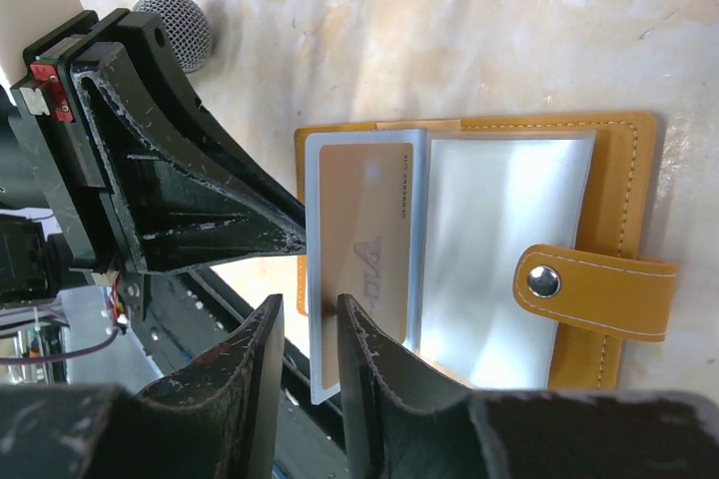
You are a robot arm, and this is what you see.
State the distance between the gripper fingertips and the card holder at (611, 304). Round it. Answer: Roughly 4 inches.
